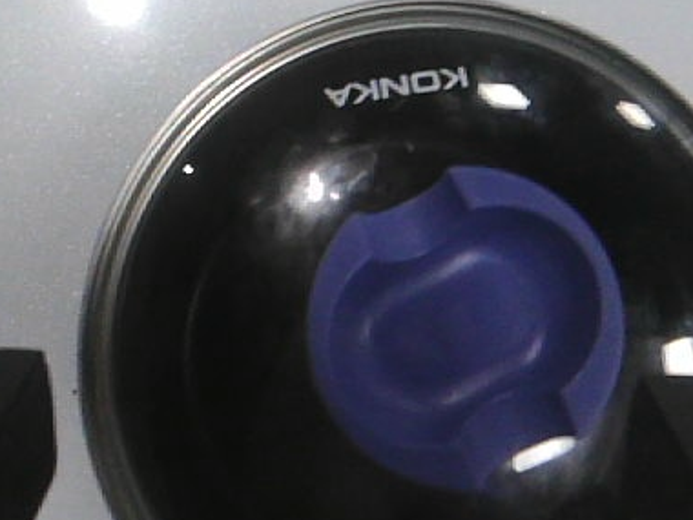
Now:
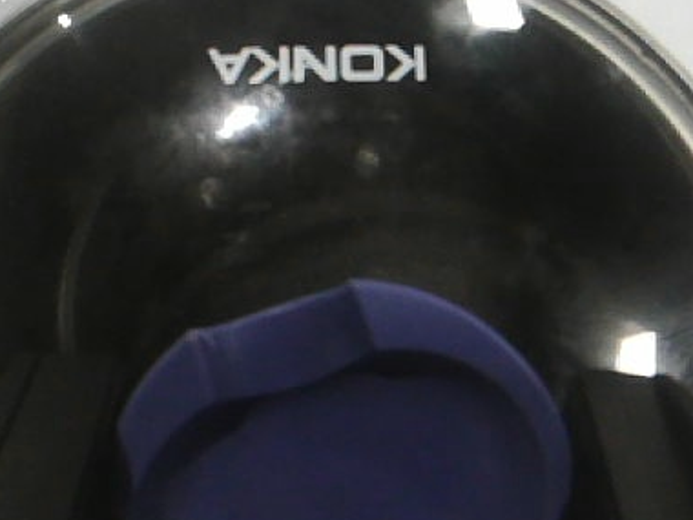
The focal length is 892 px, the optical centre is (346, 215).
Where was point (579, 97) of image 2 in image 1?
[585, 88]
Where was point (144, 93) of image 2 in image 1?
[271, 133]
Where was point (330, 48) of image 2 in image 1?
[403, 76]
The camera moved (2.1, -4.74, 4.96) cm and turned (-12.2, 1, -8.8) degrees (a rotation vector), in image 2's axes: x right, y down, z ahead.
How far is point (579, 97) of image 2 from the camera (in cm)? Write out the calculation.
Same point in image 1: (585, 88)
Lens distortion: small
With the camera's turn undone = (585, 88) rotated by (12.2, -1, 8.8) degrees = (612, -73)
Shift in y = -73 − 97 = -170 px
Pixels from centre = -73 − 215 = -288 px
Depth = (focal length × move down − pixels from centre × move ahead) ÷ shift = (892 × (-4.74) − (-288) × 4.96) ÷ (-170) = (-4228.08 − (-1428.48)) ÷ (-170) = -2799.6 ÷ (-170) = 16.5 cm
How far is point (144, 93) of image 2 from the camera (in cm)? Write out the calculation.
Same point in image 1: (271, 133)
Lens distortion: small
With the camera's turn undone = (271, 133) rotated by (12.2, -1, 8.8) degrees = (281, -77)
Shift in y = -77 − 93 = -170 px
Pixels from centre = -77 − 215 = -292 px
Depth = (focal length × move down − pixels from centre × move ahead) ÷ shift = (892 × (-4.74) − (-292) × 4.96) ÷ (-170) = (-4228.08 − (-1448.32)) ÷ (-170) = -2779.76 ÷ (-170) = 16.4 cm
